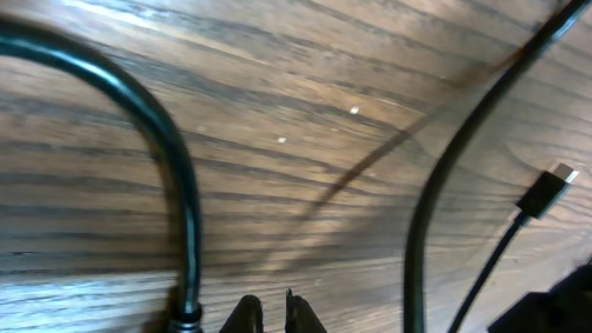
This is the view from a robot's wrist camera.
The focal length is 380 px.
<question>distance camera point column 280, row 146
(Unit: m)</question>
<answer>Approx. 0.083 m.</answer>
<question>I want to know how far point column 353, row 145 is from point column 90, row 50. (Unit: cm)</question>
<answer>Approx. 6.3 cm.</answer>
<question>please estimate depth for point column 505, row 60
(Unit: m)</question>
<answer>Approx. 0.114 m.</answer>
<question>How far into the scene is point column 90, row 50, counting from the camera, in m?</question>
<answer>Approx. 0.052 m.</answer>
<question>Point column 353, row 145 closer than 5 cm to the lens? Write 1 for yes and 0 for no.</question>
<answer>0</answer>
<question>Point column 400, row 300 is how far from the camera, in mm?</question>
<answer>Approx. 186 mm.</answer>
